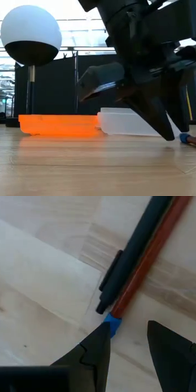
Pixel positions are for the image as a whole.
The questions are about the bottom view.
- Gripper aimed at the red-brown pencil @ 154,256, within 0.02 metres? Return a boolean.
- False
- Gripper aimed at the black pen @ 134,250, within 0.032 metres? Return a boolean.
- False
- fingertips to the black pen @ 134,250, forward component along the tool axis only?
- Roughly 0.006 metres ahead of the tips.
